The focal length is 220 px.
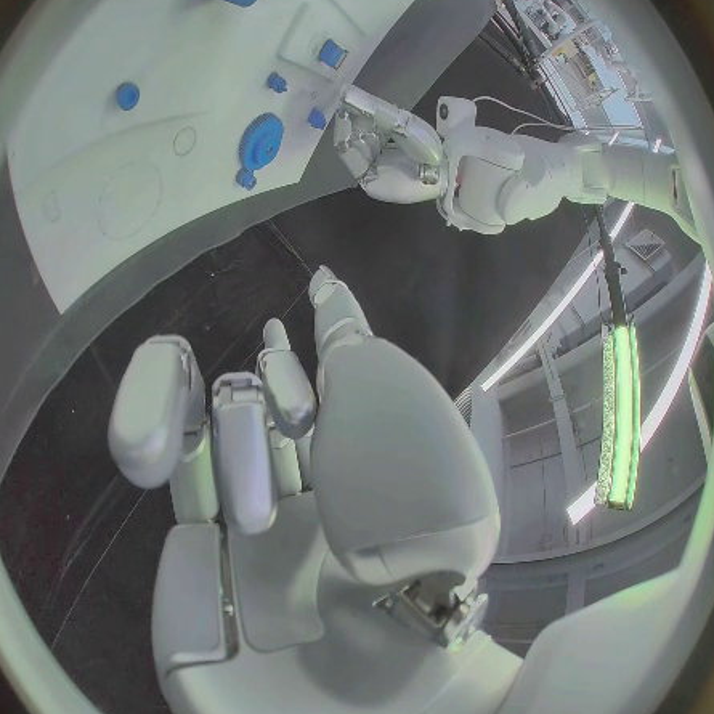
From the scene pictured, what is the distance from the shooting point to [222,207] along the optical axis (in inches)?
9.12

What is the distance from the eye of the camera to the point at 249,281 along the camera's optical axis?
734mm

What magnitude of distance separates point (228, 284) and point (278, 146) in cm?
60.0

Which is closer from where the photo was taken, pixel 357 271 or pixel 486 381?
pixel 357 271

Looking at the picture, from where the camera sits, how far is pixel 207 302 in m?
0.641

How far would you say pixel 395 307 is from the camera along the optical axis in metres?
1.101

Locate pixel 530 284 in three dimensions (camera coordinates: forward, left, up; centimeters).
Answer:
(97.5, -97.4, 32.2)

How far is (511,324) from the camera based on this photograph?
109.4cm

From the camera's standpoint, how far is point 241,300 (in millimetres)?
717

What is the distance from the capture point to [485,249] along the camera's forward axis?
3.048ft

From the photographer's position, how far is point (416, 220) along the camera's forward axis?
89.7 cm

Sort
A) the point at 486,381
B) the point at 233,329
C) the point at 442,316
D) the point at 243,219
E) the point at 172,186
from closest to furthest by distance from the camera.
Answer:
the point at 172,186 < the point at 243,219 < the point at 233,329 < the point at 442,316 < the point at 486,381

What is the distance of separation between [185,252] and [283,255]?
65.2 cm

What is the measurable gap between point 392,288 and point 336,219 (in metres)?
0.380

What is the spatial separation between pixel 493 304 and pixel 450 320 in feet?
0.863

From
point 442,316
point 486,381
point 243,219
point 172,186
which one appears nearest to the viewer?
point 172,186

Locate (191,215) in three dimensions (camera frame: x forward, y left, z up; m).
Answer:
(0.189, 0.193, 0.137)

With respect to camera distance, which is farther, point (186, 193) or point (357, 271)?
point (357, 271)

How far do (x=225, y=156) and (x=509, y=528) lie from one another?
329.3 centimetres

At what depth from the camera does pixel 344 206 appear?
0.859m

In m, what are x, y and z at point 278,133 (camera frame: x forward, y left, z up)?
(0.193, 0.088, 0.213)

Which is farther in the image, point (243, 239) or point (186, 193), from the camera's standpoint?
point (243, 239)

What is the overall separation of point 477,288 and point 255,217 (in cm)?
106.8
